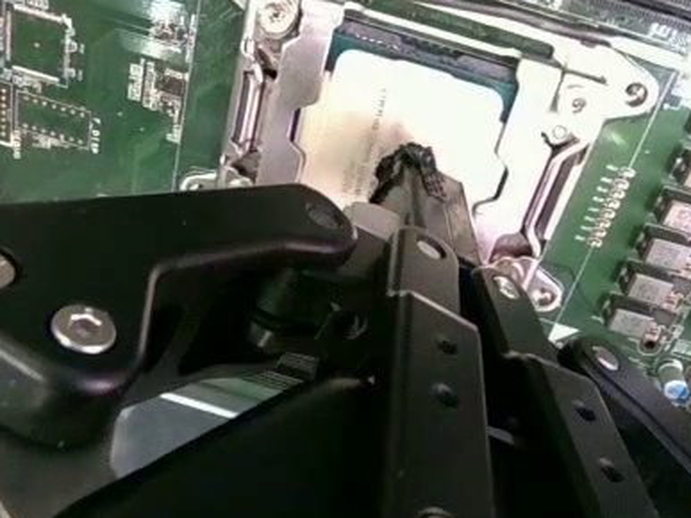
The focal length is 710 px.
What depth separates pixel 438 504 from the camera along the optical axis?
0.069 metres

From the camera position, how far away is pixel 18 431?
2.85 inches

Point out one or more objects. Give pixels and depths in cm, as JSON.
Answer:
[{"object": "cpu", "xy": [356, 129], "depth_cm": 16.5}, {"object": "shiny metal bracket", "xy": [268, 75], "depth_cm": 16.5}]

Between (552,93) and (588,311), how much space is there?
0.208 ft

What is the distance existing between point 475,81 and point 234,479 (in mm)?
112

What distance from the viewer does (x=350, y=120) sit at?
0.164m

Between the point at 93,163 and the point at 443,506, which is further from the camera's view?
the point at 93,163

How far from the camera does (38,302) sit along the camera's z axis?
0.075m

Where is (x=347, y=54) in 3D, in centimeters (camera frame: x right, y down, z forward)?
(0.0, -4.6, 15.7)

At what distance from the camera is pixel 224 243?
99mm

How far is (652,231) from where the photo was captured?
17.0 centimetres

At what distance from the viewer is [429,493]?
0.228 feet

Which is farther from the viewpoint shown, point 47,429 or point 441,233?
point 441,233

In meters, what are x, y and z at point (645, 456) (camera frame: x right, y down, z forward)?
(0.046, 0.030, 0.106)

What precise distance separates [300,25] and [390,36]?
0.066 feet

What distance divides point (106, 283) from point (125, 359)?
1.2 cm

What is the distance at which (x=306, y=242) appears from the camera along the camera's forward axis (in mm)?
108

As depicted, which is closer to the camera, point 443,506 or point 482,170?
point 443,506
